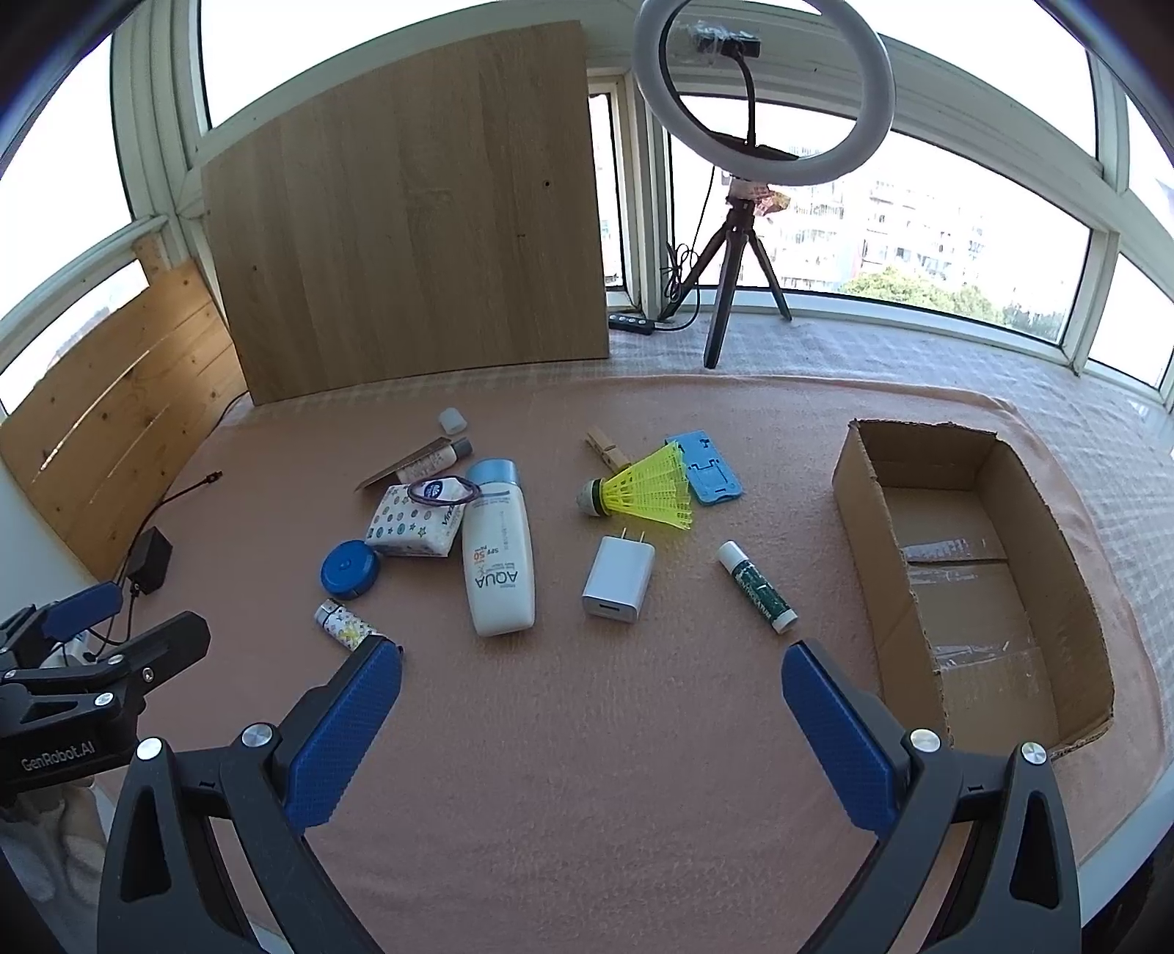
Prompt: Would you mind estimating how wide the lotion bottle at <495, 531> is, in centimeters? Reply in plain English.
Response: For the lotion bottle at <495, 531>, the width is 4.6 cm.

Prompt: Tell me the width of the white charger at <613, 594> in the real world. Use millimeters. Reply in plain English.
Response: Width-wise, the white charger at <613, 594> comes in at 35 mm.

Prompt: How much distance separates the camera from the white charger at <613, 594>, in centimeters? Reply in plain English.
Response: The white charger at <613, 594> has a depth from the camera of 26.1 cm.

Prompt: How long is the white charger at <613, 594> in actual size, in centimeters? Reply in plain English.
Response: Measured end to end, the white charger at <613, 594> is approximately 5.1 cm.

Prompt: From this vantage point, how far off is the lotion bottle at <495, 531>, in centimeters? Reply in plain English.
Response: The lotion bottle at <495, 531> appears at a camera distance of 29.6 cm.

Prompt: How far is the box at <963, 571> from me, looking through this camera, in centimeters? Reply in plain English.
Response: The box at <963, 571> is at a depth of 25.1 cm.

